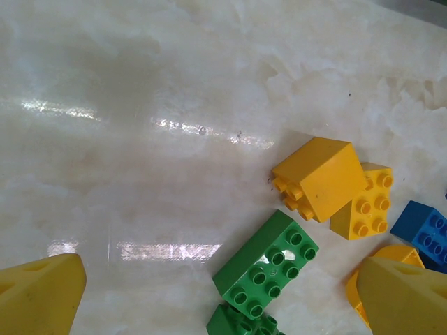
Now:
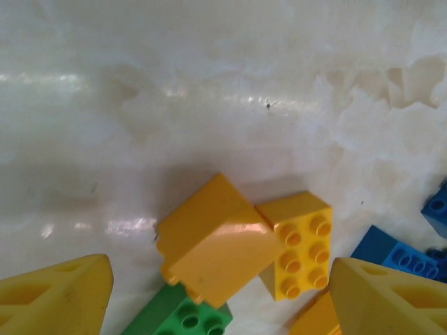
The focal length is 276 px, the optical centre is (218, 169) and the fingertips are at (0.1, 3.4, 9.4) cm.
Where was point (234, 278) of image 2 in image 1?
[336, 199]
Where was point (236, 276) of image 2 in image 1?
[337, 198]
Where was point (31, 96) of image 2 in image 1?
[220, 66]
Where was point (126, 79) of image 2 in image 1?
[272, 64]
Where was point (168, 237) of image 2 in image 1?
[288, 171]
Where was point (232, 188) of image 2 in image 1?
[333, 140]
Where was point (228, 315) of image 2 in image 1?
[316, 246]
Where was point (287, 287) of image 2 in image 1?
[359, 226]
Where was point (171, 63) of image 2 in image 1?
[298, 58]
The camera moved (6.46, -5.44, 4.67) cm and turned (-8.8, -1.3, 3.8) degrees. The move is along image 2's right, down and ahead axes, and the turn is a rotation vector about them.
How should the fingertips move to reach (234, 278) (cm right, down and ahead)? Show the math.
Match in image 1: (336, 199)
Lens distortion: small
Corrected for the turn = (336, 199) rotated by (8.8, 1.3, -3.8) degrees = (343, 148)
Shift in y = 148 − 278 = -130 px
Pixels from centre = 148 − 169 = -21 px
Depth = (focal length × move down − pixels from centre × move ahead) ÷ shift = (276 × (-5.44) − (-21) × 4.67) ÷ (-130) = (-1501.44 − (-98.07)) ÷ (-130) = -1403.37 ÷ (-130) = 10.8 cm
Right of the camera = (x − centre x) × depth ÷ focal length = (234 − 218) × 10.8 ÷ 276 = 0.6 cm
Down from the camera = (y − centre y) × depth ÷ focal length = (278 − 169) × 10.8 ÷ 276 = 4.3 cm
Offset = (right, down, depth) − fingertips = (0.6, 4.3, 10.8) − (0.1, 3.4, 9.4) = (0.5, 0.9, 1.4) cm
Between the fingers? maybe
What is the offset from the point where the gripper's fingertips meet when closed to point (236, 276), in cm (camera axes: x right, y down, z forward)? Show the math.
Match in image 1: (337, 198)
Lens distortion: small
Corrected for the turn = (337, 198) rotated by (8.8, 1.3, -3.8) degrees = (345, 147)
Shift in y = 147 − 276 = -129 px
Pixels from centre = 147 − 169 = -22 px
Depth = (focal length × move down − pixels from centre × move ahead) ÷ shift = (276 × (-5.44) − (-22) × 4.67) ÷ (-129) = (-1501.44 − (-102.74)) ÷ (-129) = -1398.7 ÷ (-129) = 10.8 cm
Right of the camera = (x − centre x) × depth ÷ focal length = (236 − 218) × 10.8 ÷ 276 = 0.7 cm
Down from the camera = (y − centre y) × depth ÷ focal length = (276 − 169) × 10.8 ÷ 276 = 4.2 cm
Offset = (right, down, depth) − fingertips = (0.7, 4.2, 10.8) − (0.1, 3.4, 9.4) = (0.6, 0.8, 1.4) cm
Between the fingers? maybe
